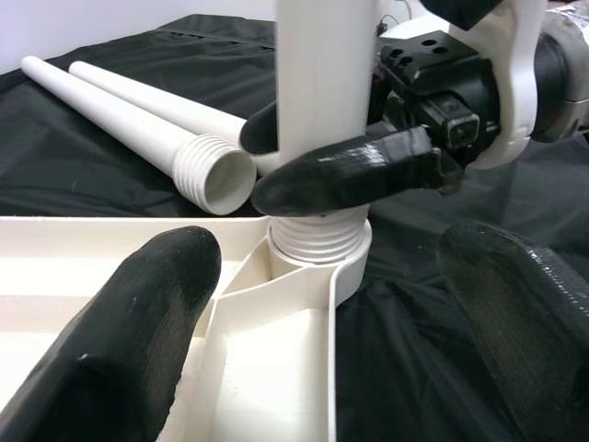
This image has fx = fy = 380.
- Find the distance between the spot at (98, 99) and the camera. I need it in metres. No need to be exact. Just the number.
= 0.31
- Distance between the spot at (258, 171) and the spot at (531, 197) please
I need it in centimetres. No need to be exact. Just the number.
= 18
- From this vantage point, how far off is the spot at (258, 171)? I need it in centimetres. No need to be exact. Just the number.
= 25
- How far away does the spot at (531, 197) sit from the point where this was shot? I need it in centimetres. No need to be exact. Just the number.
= 25
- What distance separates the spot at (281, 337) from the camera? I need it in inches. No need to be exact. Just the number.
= 6
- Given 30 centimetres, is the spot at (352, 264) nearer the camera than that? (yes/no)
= yes
